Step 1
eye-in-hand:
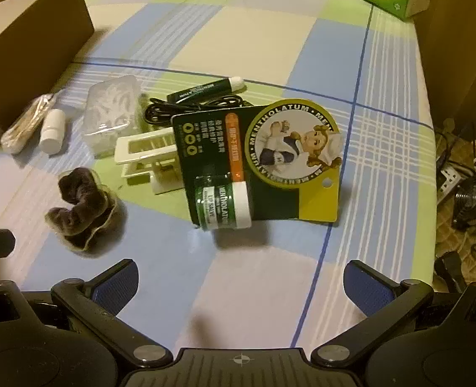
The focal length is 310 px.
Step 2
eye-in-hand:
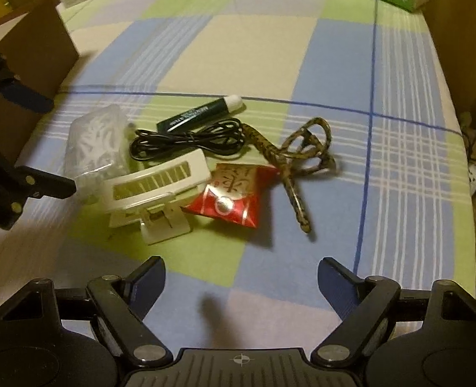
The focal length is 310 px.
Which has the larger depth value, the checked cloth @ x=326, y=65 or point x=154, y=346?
Looks like the checked cloth @ x=326, y=65.

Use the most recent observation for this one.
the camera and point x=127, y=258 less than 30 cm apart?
Yep

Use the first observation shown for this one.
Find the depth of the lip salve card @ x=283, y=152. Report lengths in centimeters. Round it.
Its depth is about 22 cm.

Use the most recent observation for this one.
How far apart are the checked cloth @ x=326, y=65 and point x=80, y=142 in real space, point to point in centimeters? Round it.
I'd say 26 cm.

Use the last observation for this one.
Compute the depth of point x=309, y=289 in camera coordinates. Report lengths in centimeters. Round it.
Close to 19 cm.

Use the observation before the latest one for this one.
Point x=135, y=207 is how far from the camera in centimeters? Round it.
Maybe 26 cm.

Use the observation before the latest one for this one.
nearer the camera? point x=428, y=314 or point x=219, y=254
It looks like point x=428, y=314 is nearer.

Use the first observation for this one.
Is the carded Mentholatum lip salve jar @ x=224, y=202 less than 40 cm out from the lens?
Yep

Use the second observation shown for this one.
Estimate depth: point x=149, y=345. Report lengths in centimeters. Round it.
Approximately 6 cm.

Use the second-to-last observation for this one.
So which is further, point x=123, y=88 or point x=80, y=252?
The farther one is point x=123, y=88.

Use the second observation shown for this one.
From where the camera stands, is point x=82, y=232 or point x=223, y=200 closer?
point x=223, y=200

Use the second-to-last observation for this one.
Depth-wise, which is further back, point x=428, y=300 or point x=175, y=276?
Looks like point x=175, y=276.

